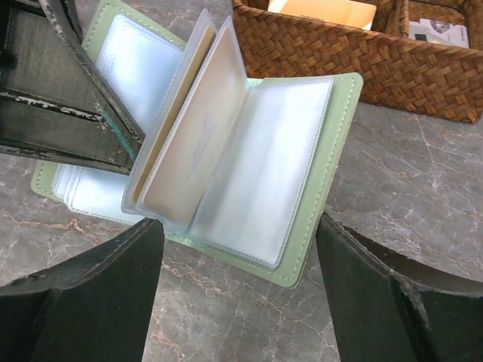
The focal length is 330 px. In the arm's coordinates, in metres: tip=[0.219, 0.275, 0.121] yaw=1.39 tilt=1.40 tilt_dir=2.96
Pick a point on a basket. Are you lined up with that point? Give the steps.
Basket: at (441, 81)
Spot straight below the gripper: (240, 220)
Offset right in the picture ~ 0.180 m
Offset up in the picture ~ 0.160 m
Picture right, in the arm's axes = (cos(yaw), sin(yaw)) = (cos(1.39), sin(1.39)) = (0.180, 0.984)
Picture up, in the arm's axes = (-sin(yaw), cos(yaw)) = (-0.984, 0.180)
Move = offset right * picture right + offset up * picture up = 0.180 * (0.180, 0.984) + 0.160 * (-0.984, 0.180) = (-0.125, 0.206) m
Target = tip + move = (0.219, 0.275) + (-0.125, 0.206) = (0.094, 0.481) m
Length of the move = sqrt((-0.125)**2 + 0.206**2) = 0.241 m
Lined up (within 0.02 m)? 0.241 >= 0.02, so no
